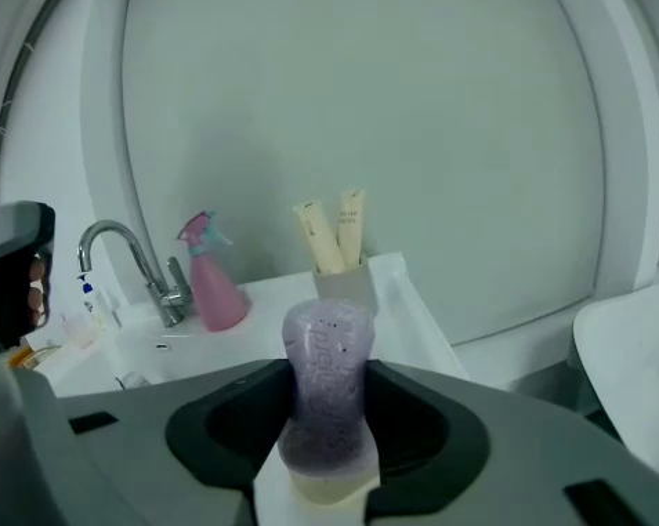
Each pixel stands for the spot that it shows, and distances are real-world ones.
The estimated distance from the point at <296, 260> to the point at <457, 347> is 0.556 m.
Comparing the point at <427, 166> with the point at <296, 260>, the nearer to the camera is the point at <427, 166>.
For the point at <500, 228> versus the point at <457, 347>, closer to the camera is the point at <500, 228>.
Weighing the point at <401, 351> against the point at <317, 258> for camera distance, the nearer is the point at <401, 351>.
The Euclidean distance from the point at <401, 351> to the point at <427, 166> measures 0.423 m.
